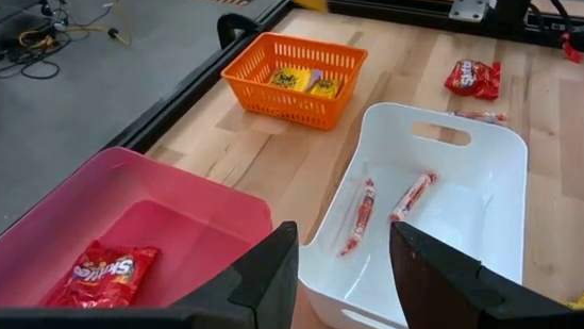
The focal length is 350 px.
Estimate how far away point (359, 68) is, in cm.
42.4
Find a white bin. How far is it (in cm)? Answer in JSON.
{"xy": [467, 211], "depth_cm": 33.3}
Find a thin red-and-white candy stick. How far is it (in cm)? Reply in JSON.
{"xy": [428, 179], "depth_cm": 35.0}
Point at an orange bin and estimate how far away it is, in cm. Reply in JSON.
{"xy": [276, 50], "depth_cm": 48.3}
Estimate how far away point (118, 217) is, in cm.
34.9
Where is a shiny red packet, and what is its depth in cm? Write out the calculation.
Position in the image: (472, 80)
Endpoints: (448, 77), (499, 81)
Size in the image = sqrt((499 - 448)^2 + (81 - 77)^2) = 51 px
Physical size ≈ 6.5 cm
Distance = focal length * physical size / size in the image = 350 * 6.5 / 51 = 44.6 cm
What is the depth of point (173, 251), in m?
0.324
